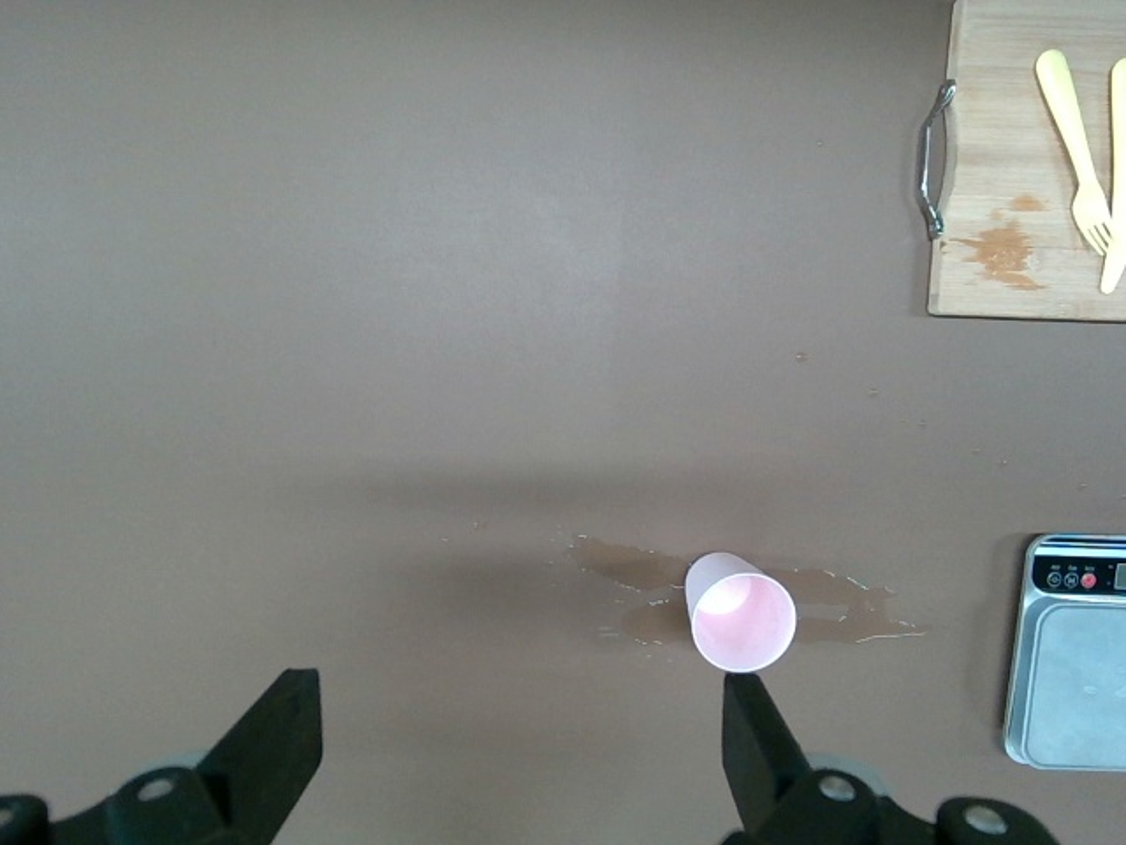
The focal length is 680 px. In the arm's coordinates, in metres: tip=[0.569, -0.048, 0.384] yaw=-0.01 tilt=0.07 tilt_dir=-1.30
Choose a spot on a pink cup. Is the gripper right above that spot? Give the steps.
Pink cup: at (741, 611)
Where the gripper would land: (546, 431)
Gap right in the picture ≈ 0.158 m
Gap up in the picture ≈ -0.149 m
Picture right, in the arm's axes = (cos(yaw), sin(yaw)) = (cos(-0.01), sin(-0.01)) = (1.000, -0.010)
Picture up, in the arm's axes = (-sin(yaw), cos(yaw)) = (0.010, 1.000)
Move = gap right × picture right + gap up × picture up = 0.158 × (1.000, -0.010) + (-0.149) × (0.010, 1.000) = (0.157, -0.151) m
Goal = tip + move = (0.569, -0.048) + (0.157, -0.151) = (0.726, -0.199) m
Distance to move = √(0.157² + (-0.151)²) = 0.218 m
Lined up (within 0.02 m)? 0.218 ≥ 0.02, so no
